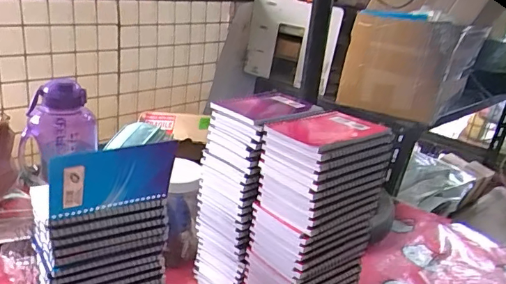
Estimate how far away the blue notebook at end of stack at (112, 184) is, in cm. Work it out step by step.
Edges: (48, 188), (173, 167)
Actual span ~ 12.8 cm
Span in the image = sqrt((173 - 48)**2 + (188 - 167)**2) = 127 px
Focal length ~ 450 px
Distance from the camera = focal length * actual span / span in the image = 450 * 12.8 / 127 = 45.4 cm
